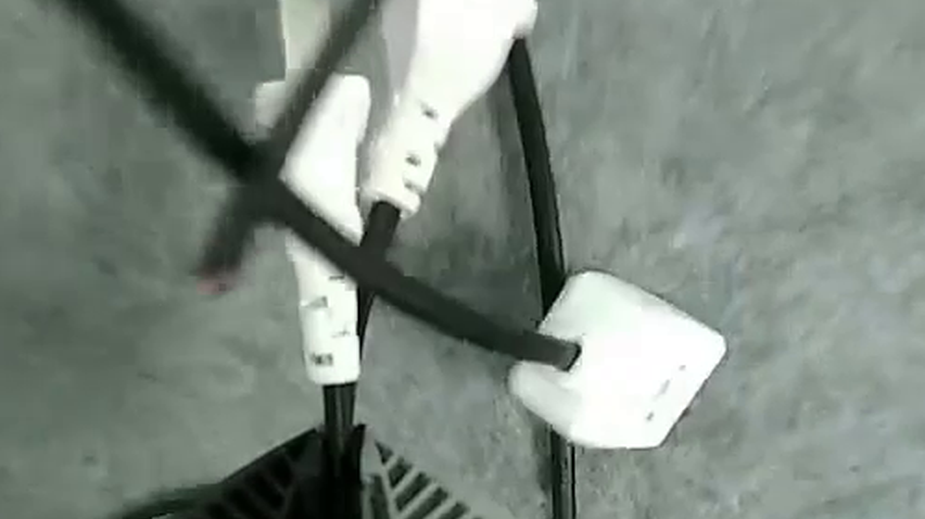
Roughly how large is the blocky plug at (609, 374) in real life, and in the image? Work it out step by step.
True span ≈ 3.3 cm
Opposite edges: (568, 441), (658, 297)
Span in the image = √((658 − 568)² + (441 − 297)²) = 170 px
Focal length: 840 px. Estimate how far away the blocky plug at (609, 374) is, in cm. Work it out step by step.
Distance = focal length × true span ÷ span in the image = 840 × 3.3 ÷ 170 = 16.3 cm
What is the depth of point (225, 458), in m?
0.212
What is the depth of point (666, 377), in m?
0.164
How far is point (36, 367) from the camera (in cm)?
22.0
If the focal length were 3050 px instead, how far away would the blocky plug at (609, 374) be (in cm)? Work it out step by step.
Distance = focal length × true span ÷ span in the image = 3050 × 3.3 ÷ 170 = 59.2 cm
